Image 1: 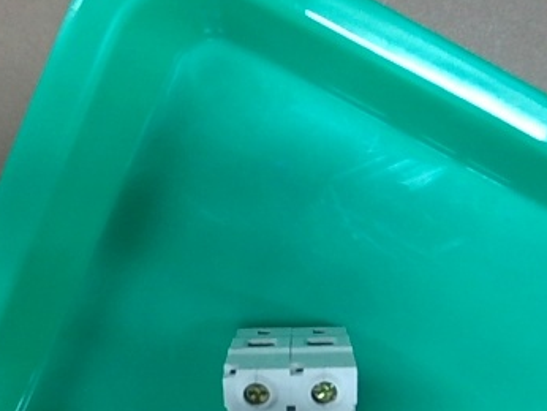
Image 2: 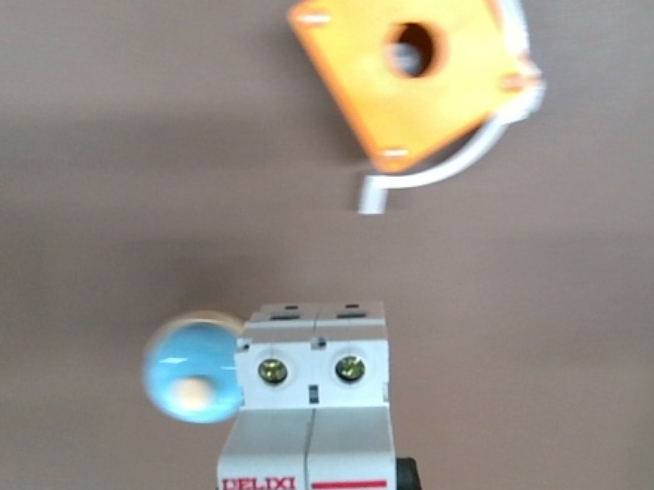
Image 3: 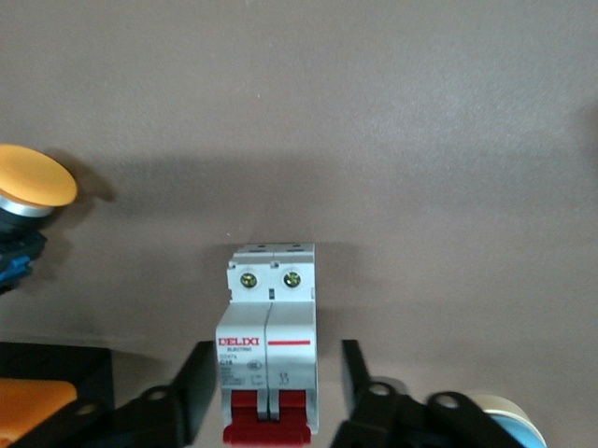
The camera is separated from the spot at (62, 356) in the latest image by 19.6 cm.
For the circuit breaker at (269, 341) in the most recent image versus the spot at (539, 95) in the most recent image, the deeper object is the spot at (539, 95) in the most recent image.
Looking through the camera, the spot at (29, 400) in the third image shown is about 15.9 cm away.
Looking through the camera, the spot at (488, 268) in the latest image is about 18.6 cm away.
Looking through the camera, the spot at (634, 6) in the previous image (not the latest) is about 28.7 cm away.
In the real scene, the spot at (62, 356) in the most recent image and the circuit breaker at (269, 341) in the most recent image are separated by 14.0 cm, point to point.
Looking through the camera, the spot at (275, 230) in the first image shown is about 19.4 cm away.
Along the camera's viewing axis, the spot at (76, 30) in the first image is 16.2 cm out.
